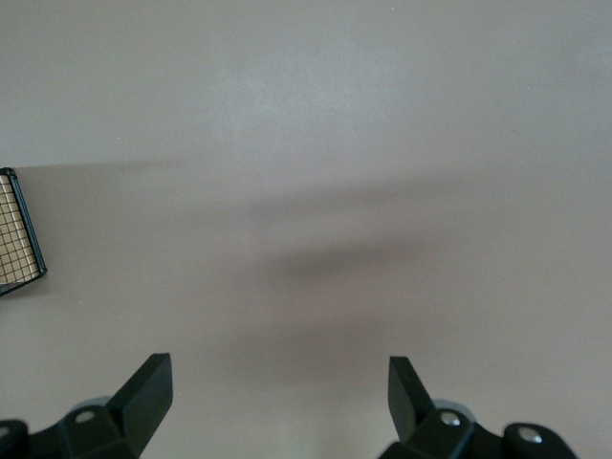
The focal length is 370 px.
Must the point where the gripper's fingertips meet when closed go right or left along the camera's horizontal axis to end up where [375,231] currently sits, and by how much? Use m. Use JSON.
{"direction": "right", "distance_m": 0.103}

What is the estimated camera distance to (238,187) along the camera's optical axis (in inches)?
19.86

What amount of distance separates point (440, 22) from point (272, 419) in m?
0.615

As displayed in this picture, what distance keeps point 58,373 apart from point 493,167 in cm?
71.7

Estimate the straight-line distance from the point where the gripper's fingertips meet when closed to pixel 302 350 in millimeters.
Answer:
413

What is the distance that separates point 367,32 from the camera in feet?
1.498

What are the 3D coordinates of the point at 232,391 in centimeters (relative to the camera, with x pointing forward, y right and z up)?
(57.8, -11.9, -25.2)

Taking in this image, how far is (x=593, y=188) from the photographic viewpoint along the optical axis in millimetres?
494

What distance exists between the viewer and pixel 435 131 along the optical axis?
0.482m

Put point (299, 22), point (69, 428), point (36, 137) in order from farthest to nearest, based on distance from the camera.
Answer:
point (36, 137) > point (299, 22) > point (69, 428)

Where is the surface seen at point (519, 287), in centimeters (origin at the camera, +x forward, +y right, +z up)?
(52.8, 30.4, -8.1)

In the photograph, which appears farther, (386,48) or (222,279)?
(222,279)

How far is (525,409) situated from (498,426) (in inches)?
1.96

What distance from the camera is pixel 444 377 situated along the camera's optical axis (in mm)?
564

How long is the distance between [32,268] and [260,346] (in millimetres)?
345

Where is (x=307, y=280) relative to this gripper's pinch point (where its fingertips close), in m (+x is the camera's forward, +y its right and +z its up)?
(0.369, 0.009, -0.012)

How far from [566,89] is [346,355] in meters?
0.466

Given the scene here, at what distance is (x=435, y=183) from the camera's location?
1.630 feet

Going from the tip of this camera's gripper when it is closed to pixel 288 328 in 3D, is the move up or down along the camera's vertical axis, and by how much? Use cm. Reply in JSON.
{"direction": "down", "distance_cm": 8.5}

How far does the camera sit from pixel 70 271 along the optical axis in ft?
1.767

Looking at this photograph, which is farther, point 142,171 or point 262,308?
point 262,308

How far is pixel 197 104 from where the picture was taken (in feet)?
1.577

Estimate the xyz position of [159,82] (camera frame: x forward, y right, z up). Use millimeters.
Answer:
(476, -193, 192)

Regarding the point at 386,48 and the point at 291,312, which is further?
the point at 291,312

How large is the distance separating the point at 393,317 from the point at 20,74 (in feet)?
1.978

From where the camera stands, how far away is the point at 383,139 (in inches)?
19.12

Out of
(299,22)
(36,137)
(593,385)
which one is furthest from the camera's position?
(593,385)
